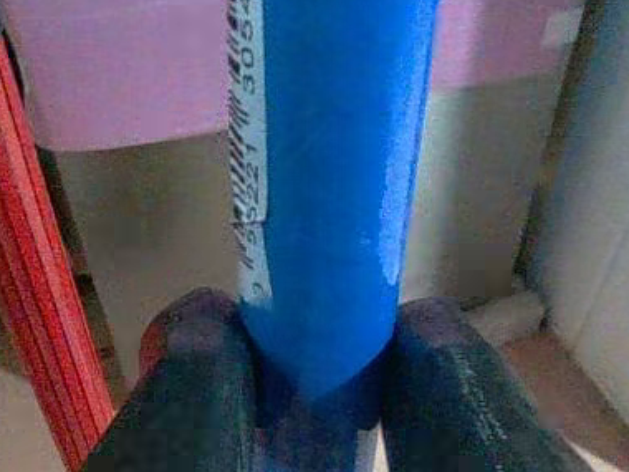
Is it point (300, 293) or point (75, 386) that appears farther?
point (75, 386)

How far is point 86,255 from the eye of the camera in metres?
0.71

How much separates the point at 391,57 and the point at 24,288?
0.488 ft

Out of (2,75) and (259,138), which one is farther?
(2,75)

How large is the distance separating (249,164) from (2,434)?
99.6cm

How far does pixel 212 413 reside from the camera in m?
0.07

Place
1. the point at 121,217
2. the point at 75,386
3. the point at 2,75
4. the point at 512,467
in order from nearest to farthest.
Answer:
1. the point at 512,467
2. the point at 2,75
3. the point at 75,386
4. the point at 121,217

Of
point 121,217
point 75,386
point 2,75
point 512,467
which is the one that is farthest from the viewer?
point 121,217

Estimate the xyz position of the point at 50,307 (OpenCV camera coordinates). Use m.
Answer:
(-0.077, 0.021, 0.189)

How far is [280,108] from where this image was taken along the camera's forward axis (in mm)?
66

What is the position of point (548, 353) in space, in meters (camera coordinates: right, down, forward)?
(0.354, 0.179, 1.024)

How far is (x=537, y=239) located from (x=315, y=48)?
1.01 m

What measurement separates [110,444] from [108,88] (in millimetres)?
581

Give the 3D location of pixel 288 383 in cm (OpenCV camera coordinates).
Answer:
(-0.3, 1.9, 8.4)

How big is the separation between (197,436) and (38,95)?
0.59m

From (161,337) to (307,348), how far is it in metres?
0.02

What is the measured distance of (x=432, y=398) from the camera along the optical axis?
0.245ft

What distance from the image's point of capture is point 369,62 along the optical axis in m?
0.07

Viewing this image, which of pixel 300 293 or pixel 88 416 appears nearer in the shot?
pixel 300 293

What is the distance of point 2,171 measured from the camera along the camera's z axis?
0.16m

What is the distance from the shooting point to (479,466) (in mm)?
64

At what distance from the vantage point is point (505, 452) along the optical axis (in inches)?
2.51

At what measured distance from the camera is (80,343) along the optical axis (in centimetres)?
20.4
